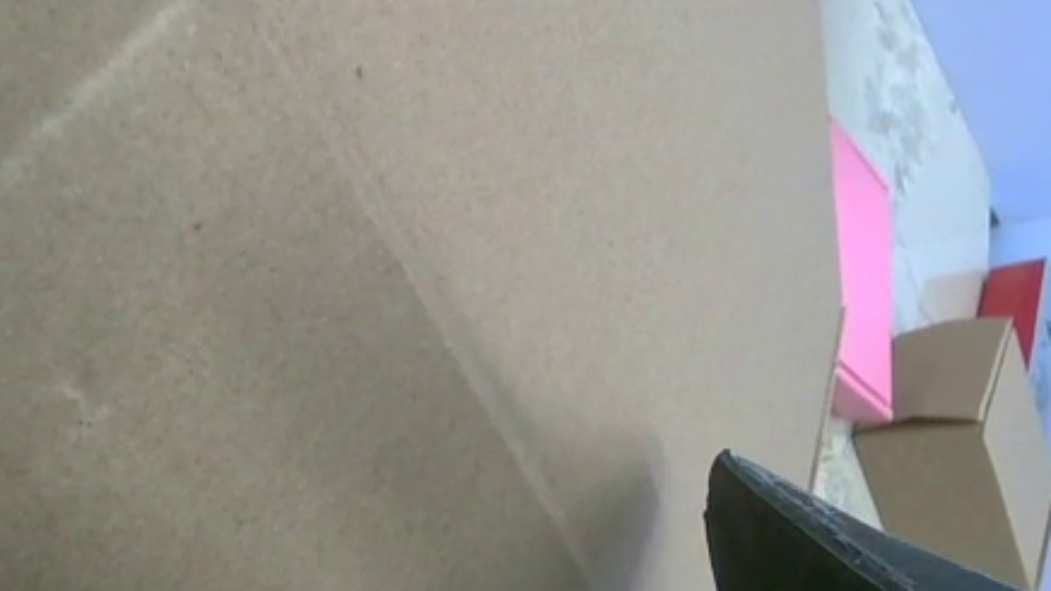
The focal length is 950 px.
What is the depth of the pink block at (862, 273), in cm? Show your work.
True span ~ 13.4 cm
Edges: (862, 153), (862, 420)
Span in the image = 420 - 153 = 267 px
Depth = focal length * true span / span in the image = 950 * 13.4 / 267 = 47.7 cm
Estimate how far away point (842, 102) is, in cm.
53.7
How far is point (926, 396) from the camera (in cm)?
47.1
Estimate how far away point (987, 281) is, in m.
0.70
